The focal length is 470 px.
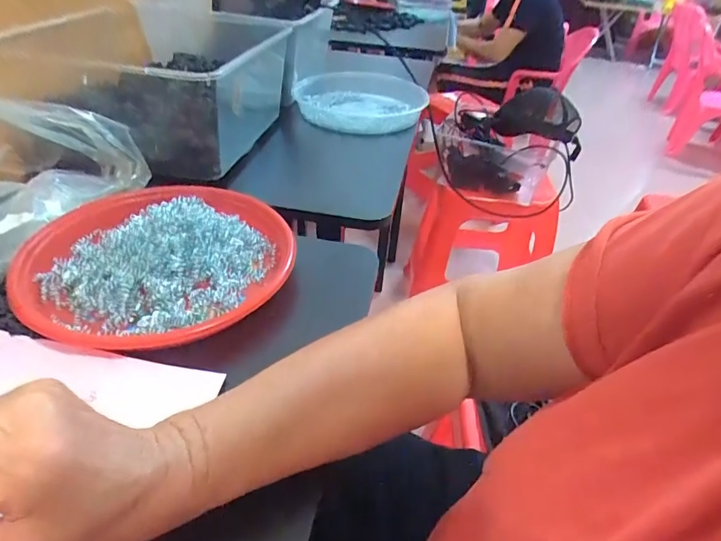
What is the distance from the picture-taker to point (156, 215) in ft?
1.40

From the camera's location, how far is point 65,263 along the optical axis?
43.4 cm

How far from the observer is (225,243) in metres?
0.45

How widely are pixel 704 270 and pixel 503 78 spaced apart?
2281mm

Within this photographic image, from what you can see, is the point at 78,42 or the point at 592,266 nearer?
the point at 592,266

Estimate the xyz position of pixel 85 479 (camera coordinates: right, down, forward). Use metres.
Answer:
(-0.111, 0.085, 0.188)

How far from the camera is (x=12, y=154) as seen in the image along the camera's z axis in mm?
557

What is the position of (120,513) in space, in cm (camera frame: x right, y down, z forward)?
(-10.4, 10.5, 20.1)

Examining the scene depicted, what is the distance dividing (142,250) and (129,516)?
25.8cm

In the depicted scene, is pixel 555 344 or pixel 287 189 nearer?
pixel 555 344

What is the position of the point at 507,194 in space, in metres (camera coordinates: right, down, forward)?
(0.395, -0.203, 1.249)

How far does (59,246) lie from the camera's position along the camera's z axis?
0.46m

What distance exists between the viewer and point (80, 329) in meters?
0.38

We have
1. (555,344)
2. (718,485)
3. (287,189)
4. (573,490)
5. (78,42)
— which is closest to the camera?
(718,485)

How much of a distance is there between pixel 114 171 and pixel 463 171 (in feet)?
2.71

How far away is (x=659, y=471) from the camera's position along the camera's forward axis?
17.6 centimetres

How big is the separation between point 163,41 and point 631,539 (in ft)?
2.98

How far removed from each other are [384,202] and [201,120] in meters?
0.56

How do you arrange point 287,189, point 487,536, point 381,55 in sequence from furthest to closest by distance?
point 381,55, point 287,189, point 487,536

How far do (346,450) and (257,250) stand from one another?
0.24 metres

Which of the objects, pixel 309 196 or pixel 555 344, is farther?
pixel 309 196

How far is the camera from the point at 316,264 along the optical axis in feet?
1.69

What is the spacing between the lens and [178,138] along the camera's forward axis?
58.5 centimetres
